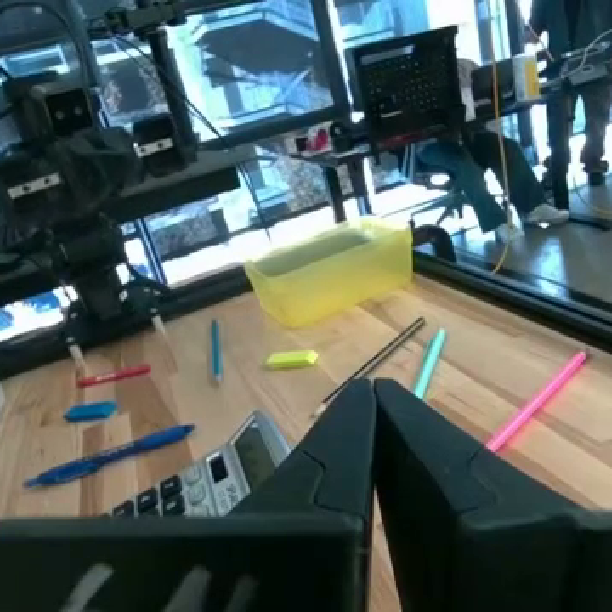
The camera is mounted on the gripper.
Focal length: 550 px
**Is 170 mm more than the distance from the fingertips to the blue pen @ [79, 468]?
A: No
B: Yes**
A: No

